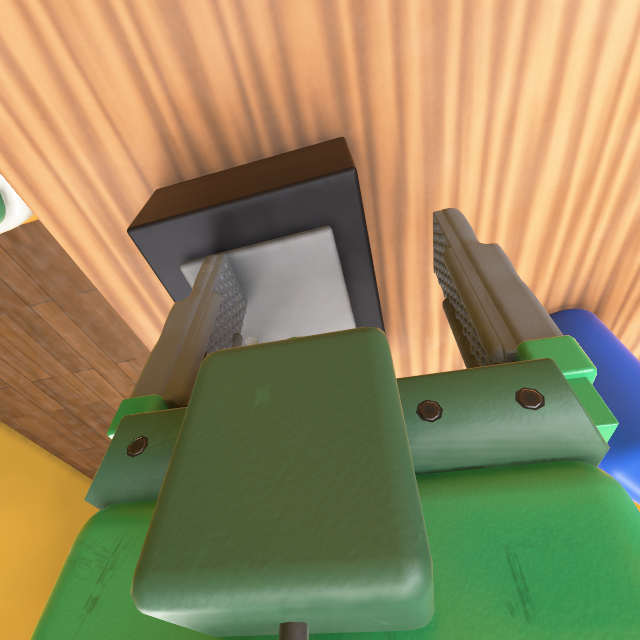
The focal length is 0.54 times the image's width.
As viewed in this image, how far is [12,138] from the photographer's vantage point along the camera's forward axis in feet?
0.55

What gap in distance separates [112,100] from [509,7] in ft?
0.56

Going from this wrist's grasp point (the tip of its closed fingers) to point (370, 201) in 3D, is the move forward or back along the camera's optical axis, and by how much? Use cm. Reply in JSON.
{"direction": "forward", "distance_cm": 4.0}

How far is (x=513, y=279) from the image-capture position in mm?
102

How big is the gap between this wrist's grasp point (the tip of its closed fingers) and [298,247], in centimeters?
1.5

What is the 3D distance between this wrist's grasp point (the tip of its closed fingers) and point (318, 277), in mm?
12

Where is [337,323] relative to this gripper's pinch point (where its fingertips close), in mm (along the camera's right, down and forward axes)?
(4, 28, 29)

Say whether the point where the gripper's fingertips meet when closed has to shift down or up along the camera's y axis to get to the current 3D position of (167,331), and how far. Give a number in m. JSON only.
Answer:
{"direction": "down", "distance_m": 0.030}

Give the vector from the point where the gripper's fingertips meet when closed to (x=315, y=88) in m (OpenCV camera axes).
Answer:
(-0.007, -0.078, 0.004)

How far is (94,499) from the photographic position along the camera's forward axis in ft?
0.23

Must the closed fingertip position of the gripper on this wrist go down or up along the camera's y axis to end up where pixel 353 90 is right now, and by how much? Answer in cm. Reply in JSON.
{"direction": "up", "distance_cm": 7.8}

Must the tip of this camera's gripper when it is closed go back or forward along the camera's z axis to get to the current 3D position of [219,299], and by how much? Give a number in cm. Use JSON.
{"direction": "back", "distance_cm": 2.3}

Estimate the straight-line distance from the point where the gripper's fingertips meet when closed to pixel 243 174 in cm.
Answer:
5.8

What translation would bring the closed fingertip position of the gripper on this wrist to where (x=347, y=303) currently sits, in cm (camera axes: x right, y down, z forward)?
(0.9, 1.8, 2.1)

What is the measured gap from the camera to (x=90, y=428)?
160.8 cm

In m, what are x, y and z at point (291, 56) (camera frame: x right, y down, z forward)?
(-0.012, -0.112, 0.152)

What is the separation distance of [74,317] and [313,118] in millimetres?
1298

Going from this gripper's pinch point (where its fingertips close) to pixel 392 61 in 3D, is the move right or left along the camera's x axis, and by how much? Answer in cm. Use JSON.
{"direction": "right", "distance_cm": 2.7}

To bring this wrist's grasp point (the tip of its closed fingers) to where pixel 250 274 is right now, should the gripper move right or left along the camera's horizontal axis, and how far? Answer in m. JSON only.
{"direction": "left", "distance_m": 0.036}

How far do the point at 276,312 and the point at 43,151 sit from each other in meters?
0.14
